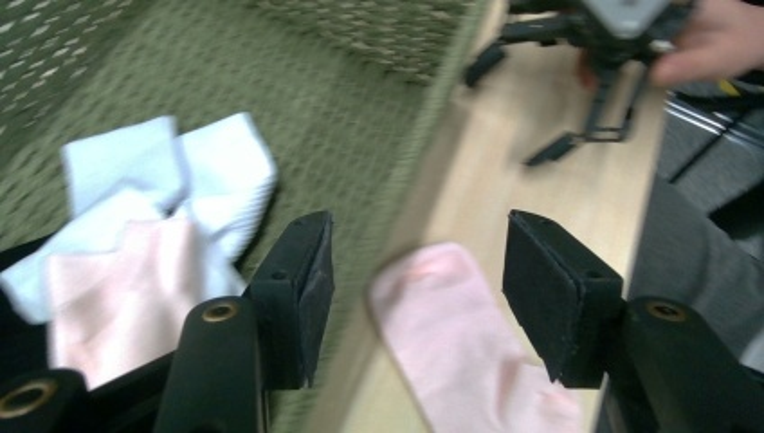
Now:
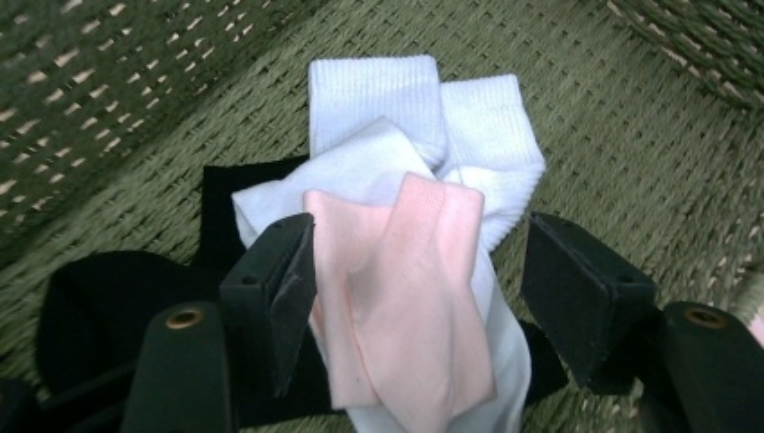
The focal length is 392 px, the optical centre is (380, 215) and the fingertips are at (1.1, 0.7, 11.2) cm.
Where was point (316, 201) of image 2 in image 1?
[54, 262]
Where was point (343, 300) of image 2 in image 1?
[76, 338]
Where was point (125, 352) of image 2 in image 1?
out of view
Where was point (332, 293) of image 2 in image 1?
[63, 334]
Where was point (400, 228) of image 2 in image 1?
[122, 264]
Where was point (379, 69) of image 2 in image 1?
[123, 138]
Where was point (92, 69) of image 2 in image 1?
out of view
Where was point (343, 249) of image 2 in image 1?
[77, 293]
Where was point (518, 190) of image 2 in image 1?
[248, 204]
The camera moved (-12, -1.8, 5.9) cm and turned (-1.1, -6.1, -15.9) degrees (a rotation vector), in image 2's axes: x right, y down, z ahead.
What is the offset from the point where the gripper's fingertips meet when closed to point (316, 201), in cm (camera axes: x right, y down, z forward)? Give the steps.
In image 1: (54, 262)
Lens distortion: small
With the camera's turn undone = (54, 262) rotated by (1.1, 6.1, 15.9) degrees = (119, 173)
Shift in x = 119 - 316 = -197 px
Pixels from centre = 119 - 380 = -261 px
Depth = (focal length * move right - pixels from centre * move ahead) / shift = (392 * (-12) - (-261) * 5.9) / (-197) = (-4704 - (-1539.9)) / (-197) = -3164.1 / (-197) = 16.1 cm
Right of the camera = (x - centre x) * depth / focal length = (316 - 380) * 16.1 / 392 = -2.6 cm
Down from the camera = (y - centre y) * depth / focal length = (201 - 215) * 16.1 / 392 = -0.6 cm
Offset = (right, down, depth) - fingertips = (-2.6, -0.6, 16.1) - (1.1, 0.7, 11.2) = (-3.7, -1.3, 4.9) cm
If I closed now, would that point be between the fingertips? no
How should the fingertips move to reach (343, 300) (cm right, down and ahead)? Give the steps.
In image 1: (76, 338)
Lens distortion: small
With the camera's turn undone = (76, 338) rotated by (1.1, 6.1, 15.9) degrees = (120, 246)
Shift in x = 120 - 343 = -223 px
Pixels from centre = 120 - 380 = -260 px
Depth = (focal length * move right - pixels from centre * move ahead) / shift = (392 * (-12) - (-260) * 5.9) / (-223) = (-4704 - (-1534)) / (-223) = -3170 / (-223) = 14.2 cm
Right of the camera = (x - centre x) * depth / focal length = (343 - 380) * 14.2 / 392 = -1.3 cm
Down from the camera = (y - centre y) * depth / focal length = (300 - 215) * 14.2 / 392 = 3.1 cm
Offset = (right, down, depth) - fingertips = (-1.3, 3.1, 14.2) - (1.1, 0.7, 11.2) = (-2.4, 2.4, 3.0) cm
If I closed now, would that point be between the fingertips? no
